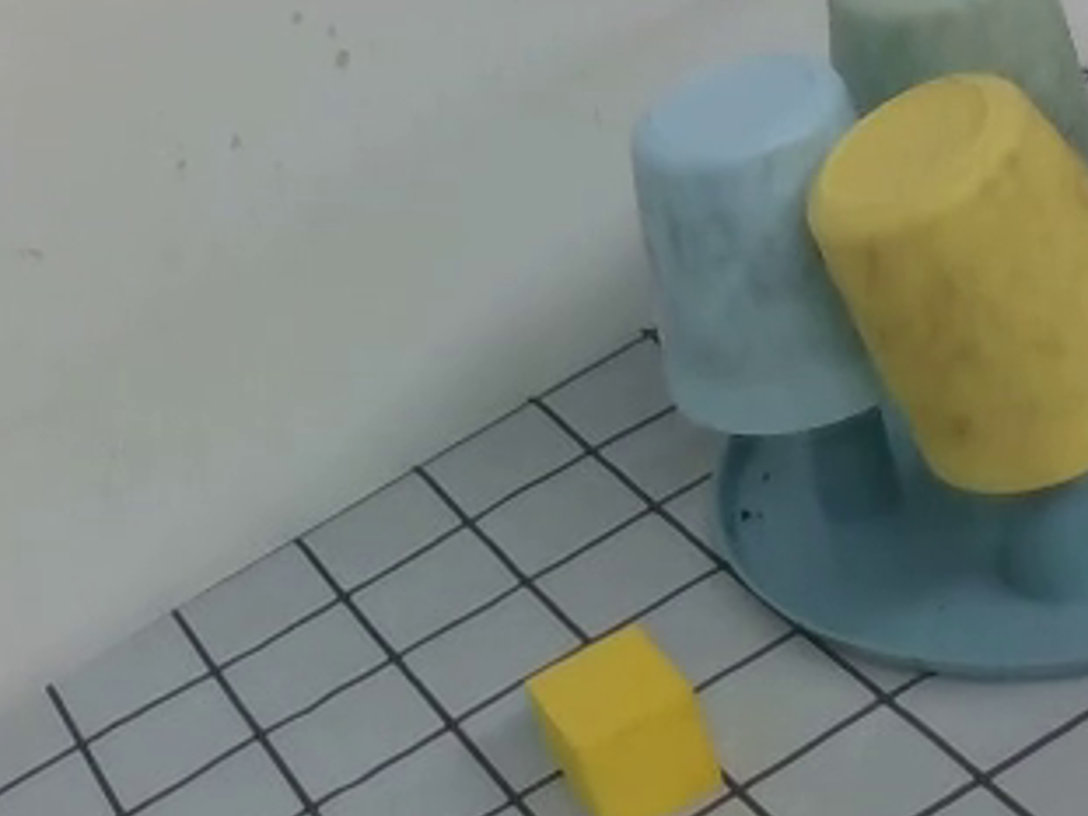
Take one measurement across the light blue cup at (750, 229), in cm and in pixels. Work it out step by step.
Physical size ~ 11.1 cm
Endpoints: (738, 62), (767, 436)
Apparent size = sqrt((767 - 738)**2 + (436 - 62)**2) = 375 px
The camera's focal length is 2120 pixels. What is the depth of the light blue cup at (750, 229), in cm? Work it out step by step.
Distance = focal length * physical size / apparent size = 2120 * 11.1 / 375 = 62.8 cm
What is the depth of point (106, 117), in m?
0.679
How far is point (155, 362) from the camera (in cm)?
72.9
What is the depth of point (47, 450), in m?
0.724
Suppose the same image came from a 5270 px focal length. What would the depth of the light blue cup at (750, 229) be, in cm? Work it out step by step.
Distance = focal length * physical size / apparent size = 5270 * 11.1 / 375 = 156.0 cm
